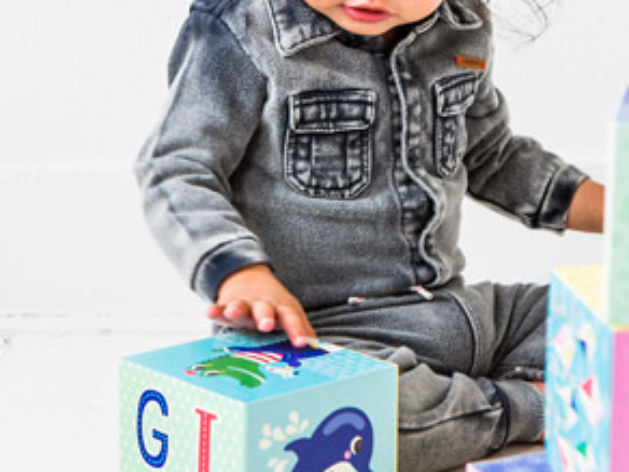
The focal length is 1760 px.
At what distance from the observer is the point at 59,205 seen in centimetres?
183

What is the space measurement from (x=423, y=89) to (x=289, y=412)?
1.30 feet

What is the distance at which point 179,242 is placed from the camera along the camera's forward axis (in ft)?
4.46

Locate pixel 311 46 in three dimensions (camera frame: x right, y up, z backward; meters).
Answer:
(0.00, 0.15, -1.42)

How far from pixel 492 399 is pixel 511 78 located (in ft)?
1.62

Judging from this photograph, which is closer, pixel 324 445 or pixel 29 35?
pixel 324 445

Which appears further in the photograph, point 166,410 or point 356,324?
point 356,324

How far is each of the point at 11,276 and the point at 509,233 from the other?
0.53 meters

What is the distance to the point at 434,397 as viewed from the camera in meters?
1.40

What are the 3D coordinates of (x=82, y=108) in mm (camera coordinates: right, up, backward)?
(-239, 131, -1815)

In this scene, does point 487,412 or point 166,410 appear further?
point 487,412

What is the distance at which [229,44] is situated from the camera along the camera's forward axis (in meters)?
1.42

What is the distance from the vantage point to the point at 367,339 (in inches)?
57.5

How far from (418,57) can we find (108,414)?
419mm

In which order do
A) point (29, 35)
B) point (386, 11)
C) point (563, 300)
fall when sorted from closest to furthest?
point (563, 300), point (386, 11), point (29, 35)

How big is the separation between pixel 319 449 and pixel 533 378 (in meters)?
0.37

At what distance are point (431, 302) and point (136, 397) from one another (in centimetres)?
34

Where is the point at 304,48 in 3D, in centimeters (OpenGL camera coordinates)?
(-1, 15, -142)

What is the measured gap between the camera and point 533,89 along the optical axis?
1837mm

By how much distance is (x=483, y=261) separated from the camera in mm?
1884

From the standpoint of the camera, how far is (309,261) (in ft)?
4.80

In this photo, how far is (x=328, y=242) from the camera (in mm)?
1462

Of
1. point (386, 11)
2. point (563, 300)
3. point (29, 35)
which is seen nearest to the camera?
point (563, 300)
